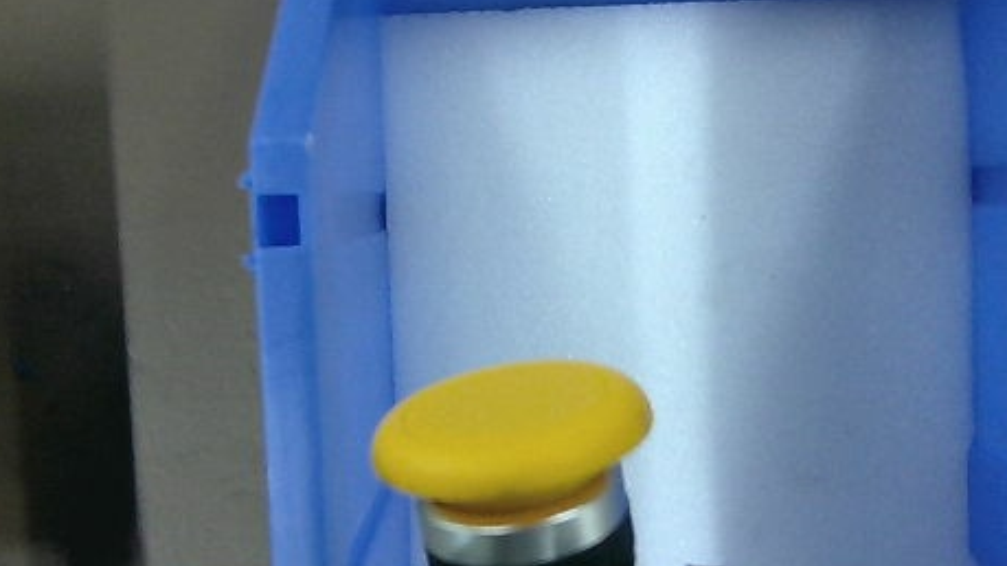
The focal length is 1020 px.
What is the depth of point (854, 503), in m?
0.316
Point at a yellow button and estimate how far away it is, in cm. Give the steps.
Position in the image: (512, 437)
Edge pixels: (376, 462), (650, 412)
Apparent size = sqrt((650 - 376)**2 + (462 - 412)**2) = 279 px
Actual size ~ 4.1 cm
Depth = focal length * actual size / apparent size = 1020 * 4.1 / 279 = 15.0 cm
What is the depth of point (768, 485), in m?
0.316
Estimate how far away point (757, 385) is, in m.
0.315
